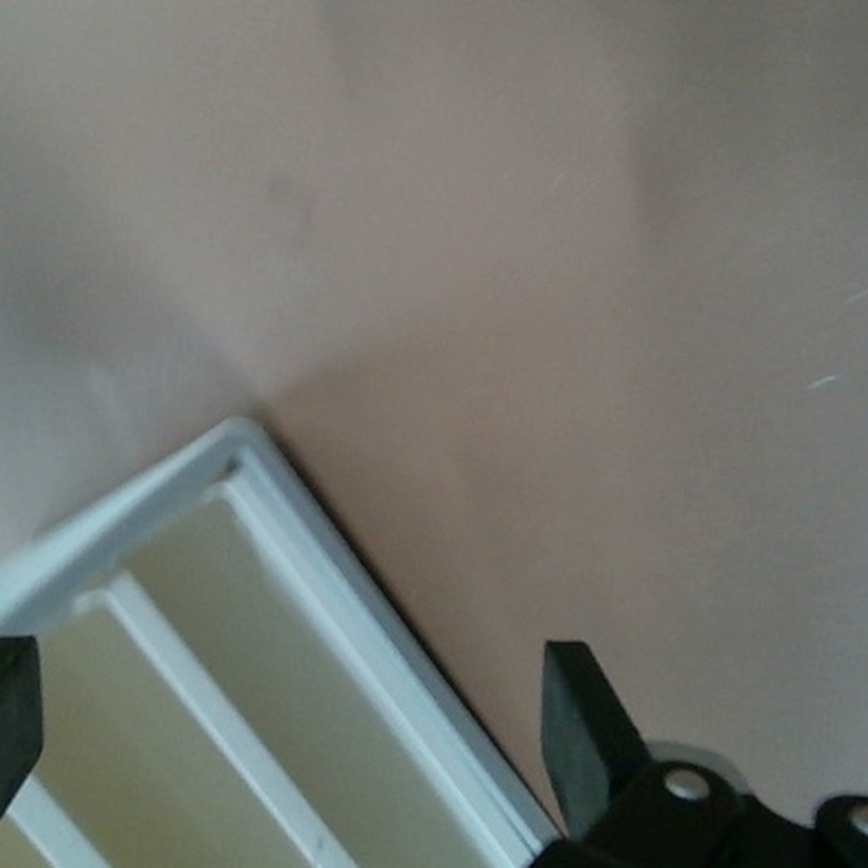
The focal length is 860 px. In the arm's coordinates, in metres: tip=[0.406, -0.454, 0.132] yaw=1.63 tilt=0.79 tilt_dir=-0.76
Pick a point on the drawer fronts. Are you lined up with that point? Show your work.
Drawer fronts: at (231, 707)
Where the gripper would land if lowered straight down: (584, 357)
Offset right in the picture ≈ -0.086 m
Offset up in the picture ≈ -0.147 m
Picture right, in the arm's axes = (cos(yaw), sin(yaw)) = (cos(1.63), sin(1.63)) = (-0.059, 0.998)
Picture up, in the arm's axes = (-sin(yaw), cos(yaw)) = (-0.998, -0.059)
Move = offset right × picture right + offset up × picture up = -0.086 × (-0.059, 0.998) + (-0.147) × (-0.998, -0.059) = (0.152, -0.077) m
Target = tip + move = (0.406, -0.454) + (0.152, -0.077) = (0.558, -0.531) m
Distance to move = √(0.152² + (-0.077)²) = 0.170 m
Lined up (within 0.02 m)? 0.170 ≥ 0.02, so no
